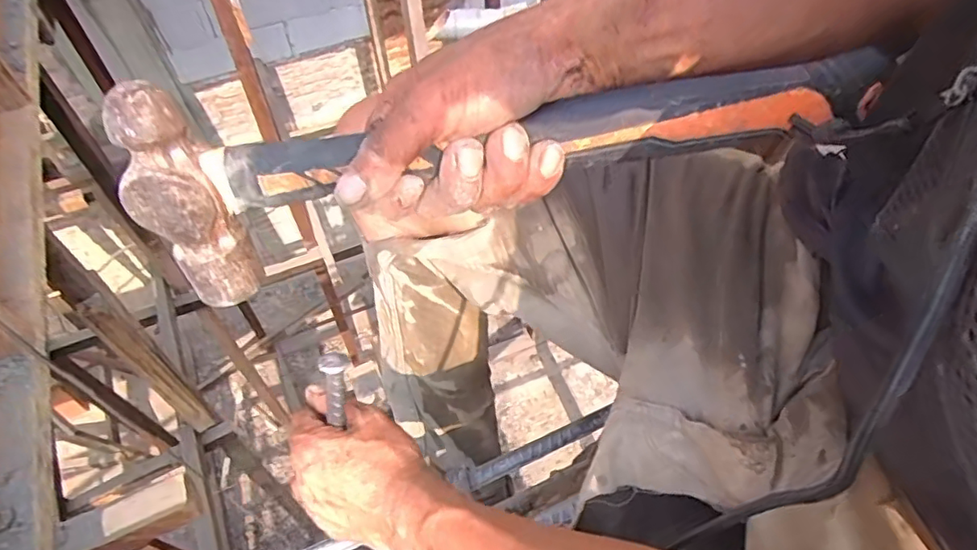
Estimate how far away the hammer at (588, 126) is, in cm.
27.1
